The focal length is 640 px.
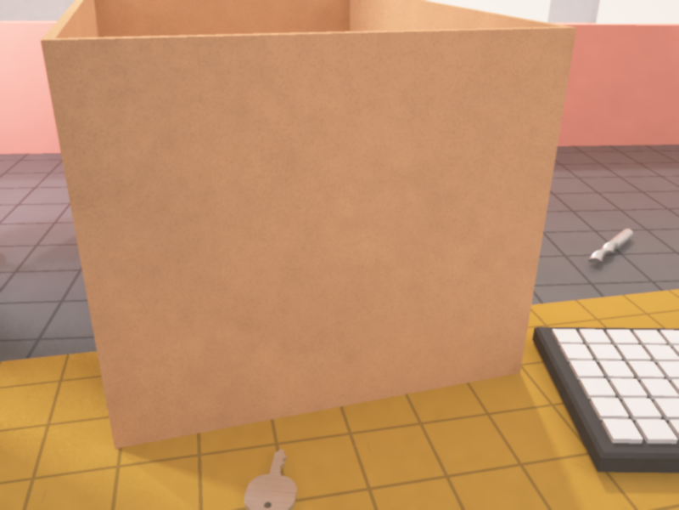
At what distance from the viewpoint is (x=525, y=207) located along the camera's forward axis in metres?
0.374

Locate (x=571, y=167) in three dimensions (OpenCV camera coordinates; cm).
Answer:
(30.5, -11.4, 83.9)

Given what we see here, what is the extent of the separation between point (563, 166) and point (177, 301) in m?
0.654

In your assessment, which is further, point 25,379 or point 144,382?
point 25,379

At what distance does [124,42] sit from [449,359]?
0.861 ft

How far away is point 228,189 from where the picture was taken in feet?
1.036

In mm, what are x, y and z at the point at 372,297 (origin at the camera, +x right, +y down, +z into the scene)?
(19, 25, 368)

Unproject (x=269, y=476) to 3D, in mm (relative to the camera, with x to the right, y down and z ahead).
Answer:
(-37, 117, 338)

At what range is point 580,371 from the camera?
0.403 meters

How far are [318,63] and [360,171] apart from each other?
0.196ft

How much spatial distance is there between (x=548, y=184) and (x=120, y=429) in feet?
0.922

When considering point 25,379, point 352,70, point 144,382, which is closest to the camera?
point 352,70

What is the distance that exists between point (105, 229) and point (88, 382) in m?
0.152

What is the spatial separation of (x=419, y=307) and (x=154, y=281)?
154 mm

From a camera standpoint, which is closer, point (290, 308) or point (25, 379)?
point (290, 308)

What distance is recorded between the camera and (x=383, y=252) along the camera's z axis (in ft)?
1.173

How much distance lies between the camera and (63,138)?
28.4 centimetres

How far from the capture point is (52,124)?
2.800 ft

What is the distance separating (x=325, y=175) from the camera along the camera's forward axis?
1.075ft

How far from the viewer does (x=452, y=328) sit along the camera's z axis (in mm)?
396

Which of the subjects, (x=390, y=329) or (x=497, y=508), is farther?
(x=390, y=329)

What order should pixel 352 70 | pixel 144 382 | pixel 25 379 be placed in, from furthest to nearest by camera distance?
pixel 25 379, pixel 144 382, pixel 352 70

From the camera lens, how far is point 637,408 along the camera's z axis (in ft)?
1.217
